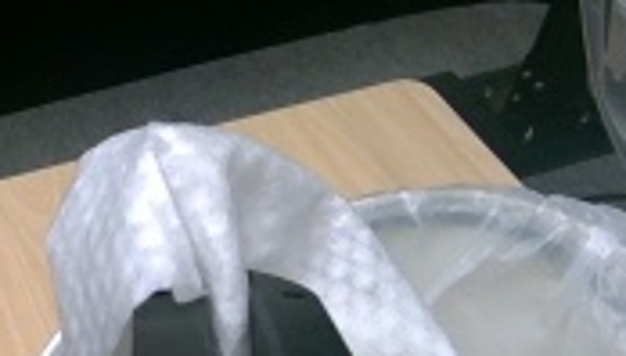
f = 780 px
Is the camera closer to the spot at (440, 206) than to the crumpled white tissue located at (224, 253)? no
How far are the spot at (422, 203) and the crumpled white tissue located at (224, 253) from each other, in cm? It's about 17.6 cm.
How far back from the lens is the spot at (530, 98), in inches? The spot at (530, 98) sits about 74.1 in away.
